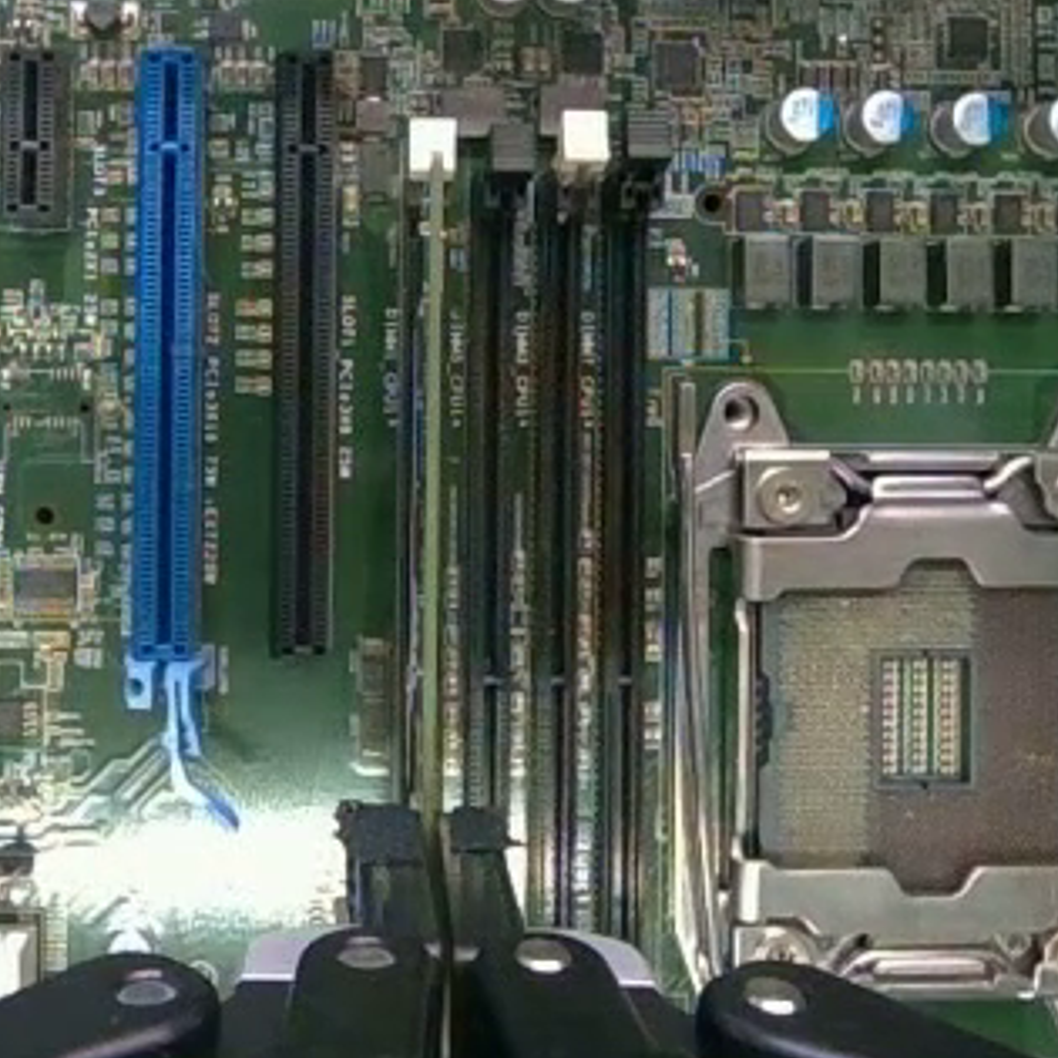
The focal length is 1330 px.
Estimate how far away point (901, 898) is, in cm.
19.8
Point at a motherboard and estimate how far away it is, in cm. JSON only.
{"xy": [448, 411], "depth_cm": 20.4}
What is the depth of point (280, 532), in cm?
20.1
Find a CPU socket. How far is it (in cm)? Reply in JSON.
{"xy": [925, 760], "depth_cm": 20.1}
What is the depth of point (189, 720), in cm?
19.2
